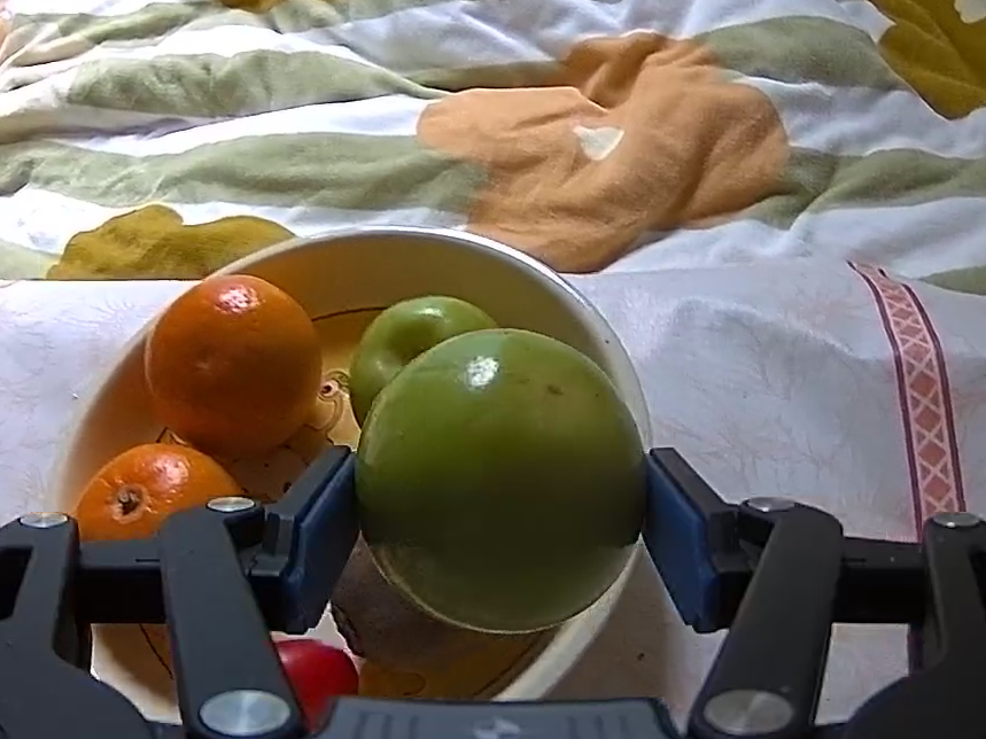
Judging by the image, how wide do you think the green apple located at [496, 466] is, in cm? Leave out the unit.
4.3
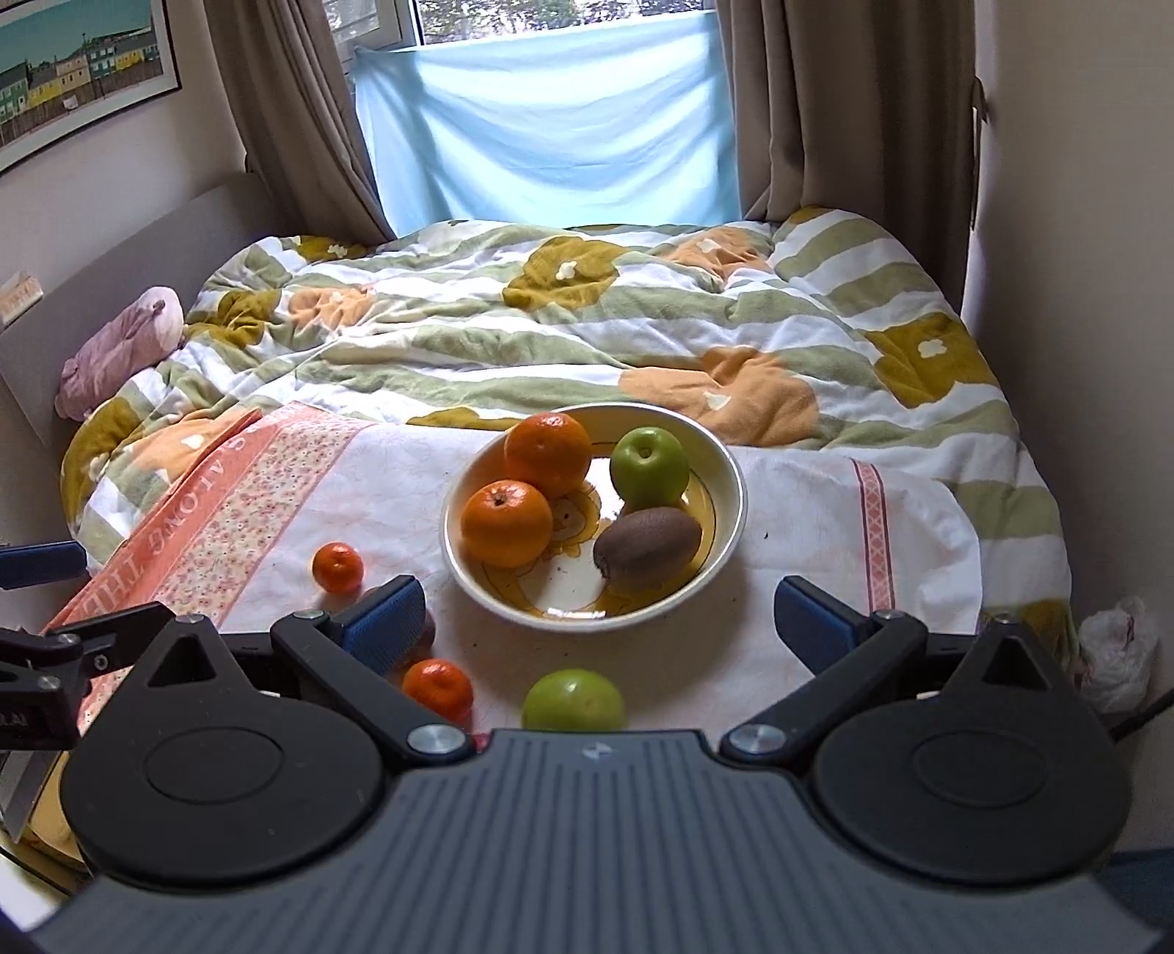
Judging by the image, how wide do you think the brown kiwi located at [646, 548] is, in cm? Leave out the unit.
6.2
